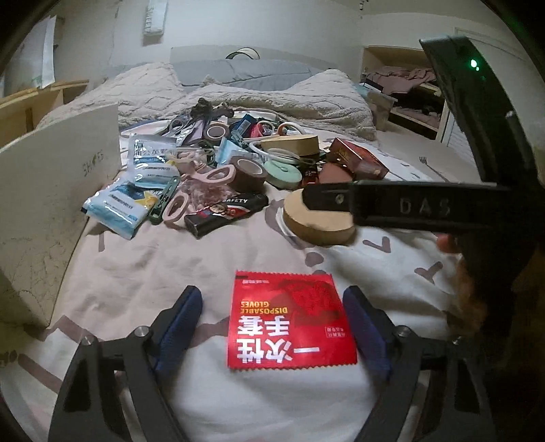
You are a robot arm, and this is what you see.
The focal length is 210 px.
Need the closer of the point at (360,177) and the point at (385,330) to the camera.
=> The point at (385,330)
Need the closer of the point at (282,133) and the point at (186,298) to the camera.
=> The point at (186,298)
Need the closer of the point at (191,170) and the point at (351,137) to the camera.
=> The point at (191,170)
Report the depth value at the point at (250,237).
=> 16.0 cm
